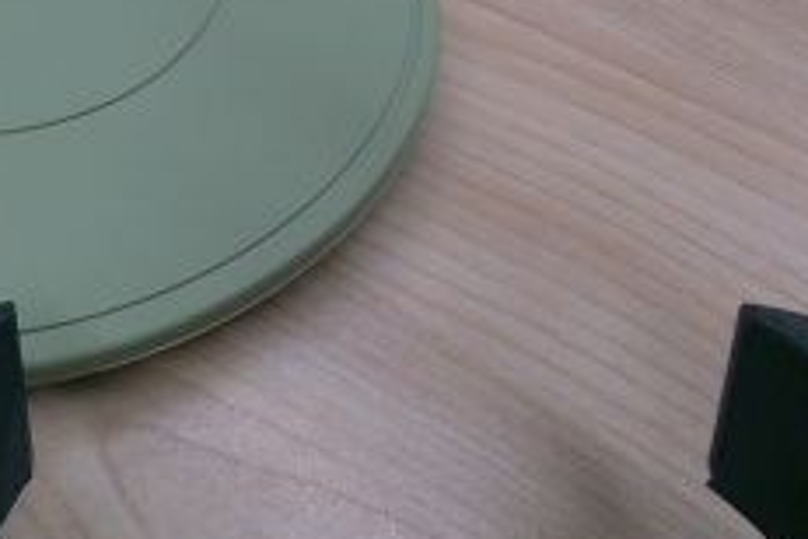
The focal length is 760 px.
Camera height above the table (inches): 4
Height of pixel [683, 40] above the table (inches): 0
